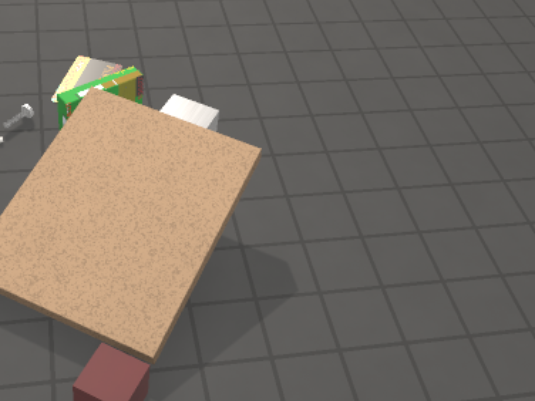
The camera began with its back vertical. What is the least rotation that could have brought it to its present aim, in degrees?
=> ~46 deg.
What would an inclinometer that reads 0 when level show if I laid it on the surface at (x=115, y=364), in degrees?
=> ~0 deg.
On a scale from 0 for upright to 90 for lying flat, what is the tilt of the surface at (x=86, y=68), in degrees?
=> ~90 deg.
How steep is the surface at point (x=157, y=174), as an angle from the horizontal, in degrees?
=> ~13 deg.
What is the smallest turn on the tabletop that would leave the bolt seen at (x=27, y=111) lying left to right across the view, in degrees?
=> ~57 deg.
